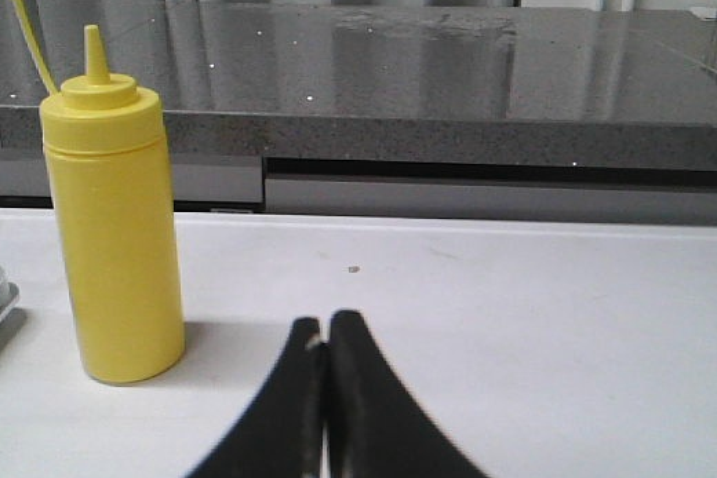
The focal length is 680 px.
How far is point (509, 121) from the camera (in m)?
0.560
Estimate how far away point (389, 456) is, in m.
0.072
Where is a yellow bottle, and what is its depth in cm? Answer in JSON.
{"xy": [105, 150], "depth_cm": 33.6}
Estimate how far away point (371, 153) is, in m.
0.575
